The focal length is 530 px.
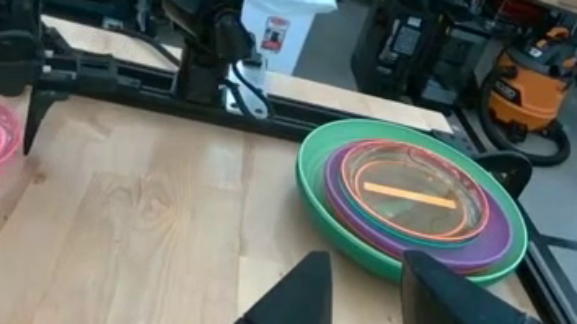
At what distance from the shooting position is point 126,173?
511 mm

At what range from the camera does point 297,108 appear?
0.673 metres

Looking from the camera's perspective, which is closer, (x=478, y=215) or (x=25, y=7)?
(x=25, y=7)

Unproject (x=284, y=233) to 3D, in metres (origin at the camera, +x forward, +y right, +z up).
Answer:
(0.501, -0.003, -0.069)

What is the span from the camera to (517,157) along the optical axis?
2.272ft

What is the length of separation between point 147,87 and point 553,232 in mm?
2219

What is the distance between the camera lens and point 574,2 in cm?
291.1

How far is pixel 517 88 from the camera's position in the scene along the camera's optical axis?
2.948m

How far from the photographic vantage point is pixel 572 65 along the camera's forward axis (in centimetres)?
301.8

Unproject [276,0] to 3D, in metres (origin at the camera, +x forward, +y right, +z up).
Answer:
(2.318, -0.051, 0.702)

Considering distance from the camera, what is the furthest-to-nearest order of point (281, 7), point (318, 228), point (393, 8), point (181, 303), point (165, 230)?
point (393, 8) → point (281, 7) → point (318, 228) → point (165, 230) → point (181, 303)

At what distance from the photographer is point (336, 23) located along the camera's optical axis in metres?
3.885

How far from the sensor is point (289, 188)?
0.563 m

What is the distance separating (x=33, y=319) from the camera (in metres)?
0.357

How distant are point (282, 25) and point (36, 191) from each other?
6.771 feet

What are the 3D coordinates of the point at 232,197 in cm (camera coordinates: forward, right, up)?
(52.4, -5.5, -3.6)

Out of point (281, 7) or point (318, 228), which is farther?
point (281, 7)

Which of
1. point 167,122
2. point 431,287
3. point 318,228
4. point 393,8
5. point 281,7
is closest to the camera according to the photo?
point 431,287

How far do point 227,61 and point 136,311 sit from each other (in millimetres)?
308

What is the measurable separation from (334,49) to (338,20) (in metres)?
0.643

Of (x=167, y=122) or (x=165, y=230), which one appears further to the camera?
(x=167, y=122)

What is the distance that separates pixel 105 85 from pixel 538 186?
254.0 centimetres

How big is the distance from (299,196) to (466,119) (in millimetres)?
2753
